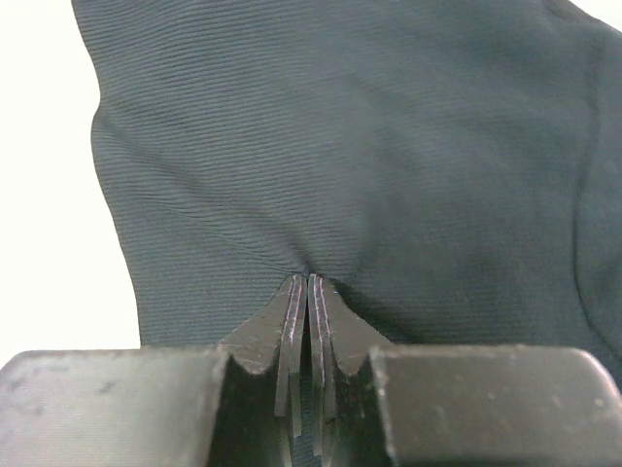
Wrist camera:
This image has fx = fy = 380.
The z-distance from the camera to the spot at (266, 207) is 14.5cm.
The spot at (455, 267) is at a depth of 13.3cm.
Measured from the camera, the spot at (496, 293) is 13.2cm away.
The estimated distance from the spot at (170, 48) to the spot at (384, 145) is 9.3cm.
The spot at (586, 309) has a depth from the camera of 13.2cm.
